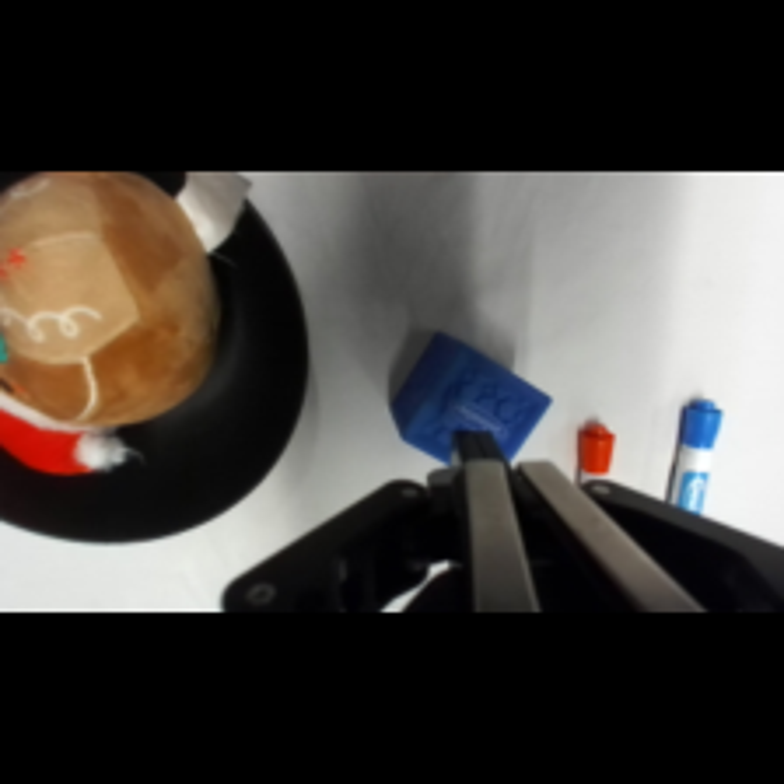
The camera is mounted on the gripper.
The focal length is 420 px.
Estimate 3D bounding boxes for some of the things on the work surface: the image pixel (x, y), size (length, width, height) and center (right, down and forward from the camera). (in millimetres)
1. blue cube: [453, 386]; [60, 55, 52]; [37, 6, 233] mm

